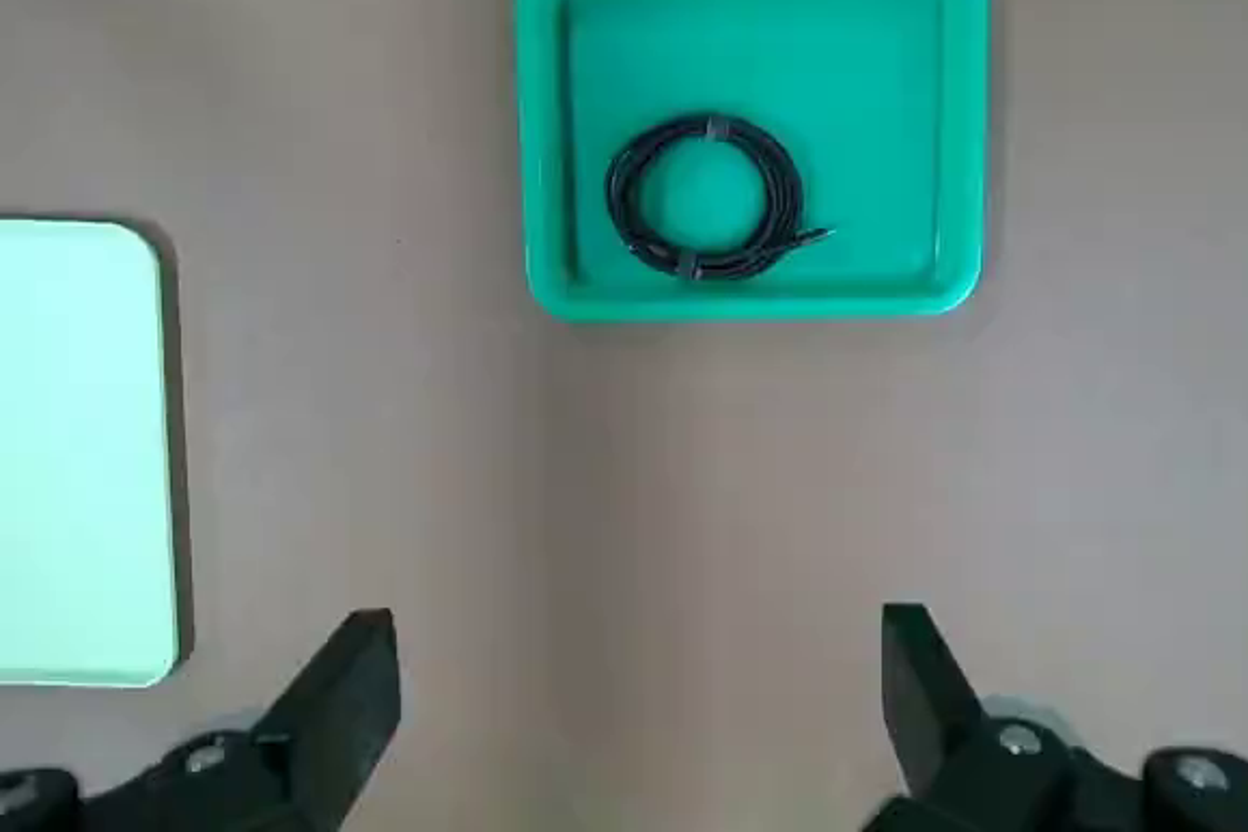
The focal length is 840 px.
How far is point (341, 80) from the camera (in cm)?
62.2
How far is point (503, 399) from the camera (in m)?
0.656
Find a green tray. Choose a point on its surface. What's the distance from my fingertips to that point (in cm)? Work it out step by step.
Where the fingertips would meet: pixel (646, 610), depth ≈ 15.6 cm
Green tray: pixel (550, 123), depth ≈ 60.8 cm
Forward = object depth - fingertip depth = 60.8 - 15.6 = 45.2 cm
Right of the fingertips ≈ -9.5 cm
Down from the fingertips ≈ -19.6 cm
Distance = sqrt(forward^2 + right^2 + down^2) = sqrt(45.2^2 + (-9.5)^2 + (-19.6)^2) = 50.2 cm
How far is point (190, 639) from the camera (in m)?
0.687
